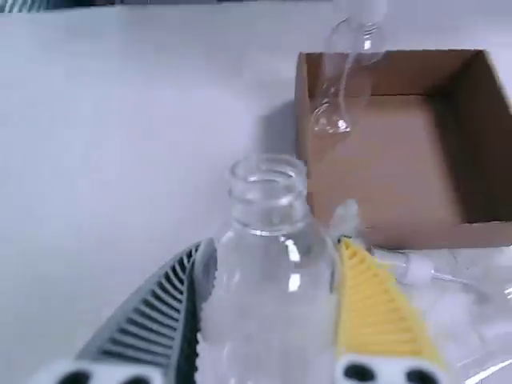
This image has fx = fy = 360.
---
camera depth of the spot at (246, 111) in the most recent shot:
0.34 m
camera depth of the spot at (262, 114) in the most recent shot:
0.34 m
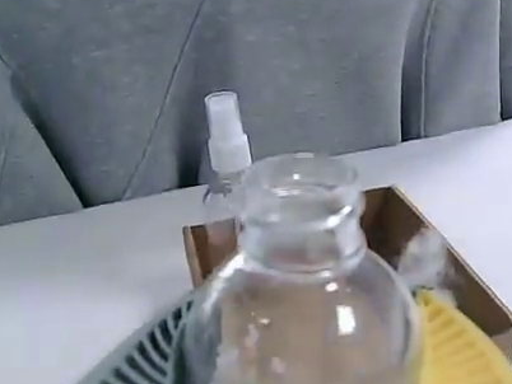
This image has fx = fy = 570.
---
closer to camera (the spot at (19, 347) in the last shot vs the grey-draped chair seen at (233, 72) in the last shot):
the spot at (19, 347) in the last shot
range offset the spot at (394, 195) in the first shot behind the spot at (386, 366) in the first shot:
0.20 m
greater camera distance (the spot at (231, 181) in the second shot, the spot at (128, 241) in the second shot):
the spot at (128, 241) in the second shot
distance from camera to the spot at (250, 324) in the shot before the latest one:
0.12 m
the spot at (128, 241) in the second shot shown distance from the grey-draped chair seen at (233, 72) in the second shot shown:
0.17 m
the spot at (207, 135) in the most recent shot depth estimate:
0.54 m
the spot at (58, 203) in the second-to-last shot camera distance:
0.30 m
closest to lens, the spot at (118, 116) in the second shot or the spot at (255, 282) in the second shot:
the spot at (255, 282) in the second shot
